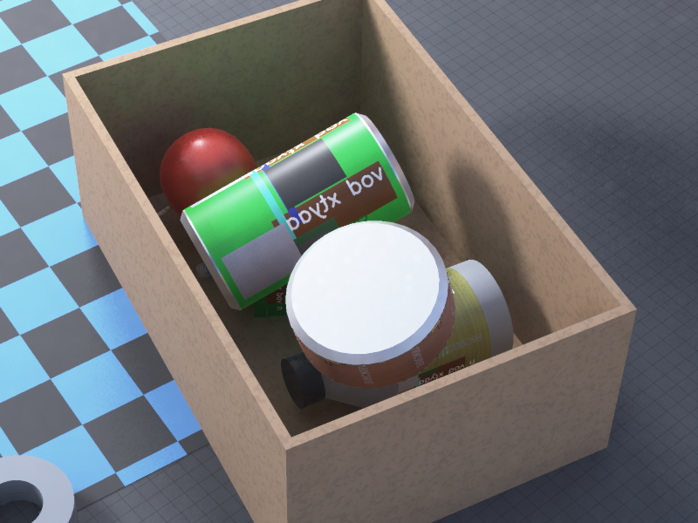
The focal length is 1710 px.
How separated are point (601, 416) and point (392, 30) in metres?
0.269

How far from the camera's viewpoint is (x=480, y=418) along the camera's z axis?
2.893 ft

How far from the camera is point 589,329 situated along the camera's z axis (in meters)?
0.871

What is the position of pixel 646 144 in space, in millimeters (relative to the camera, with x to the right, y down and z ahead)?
(197, -78, 1137)

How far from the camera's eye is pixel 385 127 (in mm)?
1099

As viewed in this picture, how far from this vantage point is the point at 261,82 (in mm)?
1068

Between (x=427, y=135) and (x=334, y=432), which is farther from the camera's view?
(x=427, y=135)

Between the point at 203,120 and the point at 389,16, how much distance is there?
5.28 inches

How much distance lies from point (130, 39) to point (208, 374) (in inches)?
14.53

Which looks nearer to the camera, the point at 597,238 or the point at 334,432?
the point at 334,432

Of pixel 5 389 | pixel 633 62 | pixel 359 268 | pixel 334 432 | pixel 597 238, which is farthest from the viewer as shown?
pixel 633 62

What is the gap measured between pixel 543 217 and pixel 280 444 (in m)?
0.209

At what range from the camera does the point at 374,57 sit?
1075 mm

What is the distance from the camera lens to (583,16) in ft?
4.020

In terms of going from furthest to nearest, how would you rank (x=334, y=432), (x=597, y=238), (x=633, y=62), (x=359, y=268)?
(x=633, y=62)
(x=597, y=238)
(x=359, y=268)
(x=334, y=432)

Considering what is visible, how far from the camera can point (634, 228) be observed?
1.085 meters

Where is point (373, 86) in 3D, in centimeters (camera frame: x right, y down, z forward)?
(1.6, -11.2, 109.3)

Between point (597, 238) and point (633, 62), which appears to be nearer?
point (597, 238)

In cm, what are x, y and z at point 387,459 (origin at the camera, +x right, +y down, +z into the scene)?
(2.0, 10.0, 86.7)

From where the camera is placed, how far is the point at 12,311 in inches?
40.54

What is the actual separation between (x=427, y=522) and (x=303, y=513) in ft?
0.312

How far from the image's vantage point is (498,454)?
0.916 meters

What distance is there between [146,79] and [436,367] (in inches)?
9.74
